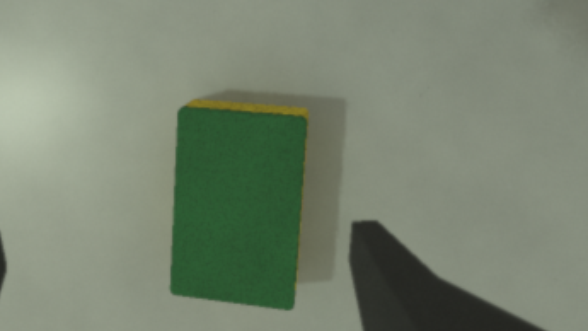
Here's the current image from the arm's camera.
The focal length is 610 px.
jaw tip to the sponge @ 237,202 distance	216 mm.
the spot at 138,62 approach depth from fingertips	244 mm.
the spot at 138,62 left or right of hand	Left.
